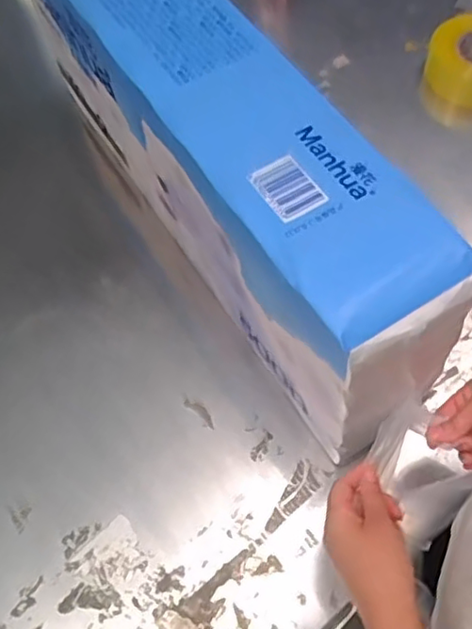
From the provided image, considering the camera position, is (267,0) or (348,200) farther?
(267,0)

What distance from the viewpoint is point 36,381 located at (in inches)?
29.46

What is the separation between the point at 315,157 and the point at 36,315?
0.47 metres

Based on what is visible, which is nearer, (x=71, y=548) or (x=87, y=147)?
(x=71, y=548)

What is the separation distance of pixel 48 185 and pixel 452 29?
2.268 ft

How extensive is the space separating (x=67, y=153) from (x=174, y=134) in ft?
1.91

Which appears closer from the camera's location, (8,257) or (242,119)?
(242,119)

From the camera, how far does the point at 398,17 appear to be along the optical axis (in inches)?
42.68

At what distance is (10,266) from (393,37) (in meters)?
0.76

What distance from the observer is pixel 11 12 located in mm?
1130

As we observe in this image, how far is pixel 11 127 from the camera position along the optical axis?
40.04 inches

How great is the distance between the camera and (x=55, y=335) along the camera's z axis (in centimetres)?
78.4

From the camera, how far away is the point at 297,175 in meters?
0.48

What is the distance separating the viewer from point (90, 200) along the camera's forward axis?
3.199 ft

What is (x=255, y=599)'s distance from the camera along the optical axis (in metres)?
0.63

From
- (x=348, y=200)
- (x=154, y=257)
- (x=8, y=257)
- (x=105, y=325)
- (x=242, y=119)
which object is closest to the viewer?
(x=348, y=200)

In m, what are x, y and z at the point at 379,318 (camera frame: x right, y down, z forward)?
(0.101, 0.003, 0.426)

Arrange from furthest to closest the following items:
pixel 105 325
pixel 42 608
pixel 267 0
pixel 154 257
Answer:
pixel 267 0
pixel 154 257
pixel 105 325
pixel 42 608

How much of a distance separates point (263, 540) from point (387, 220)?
377mm

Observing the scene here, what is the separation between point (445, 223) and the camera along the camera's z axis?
44.5 centimetres

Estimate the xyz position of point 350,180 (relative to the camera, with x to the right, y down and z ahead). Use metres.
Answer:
(0.091, -0.107, 0.478)

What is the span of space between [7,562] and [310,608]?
32.1 centimetres

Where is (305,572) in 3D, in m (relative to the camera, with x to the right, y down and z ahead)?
(0.073, 0.268, 0.635)
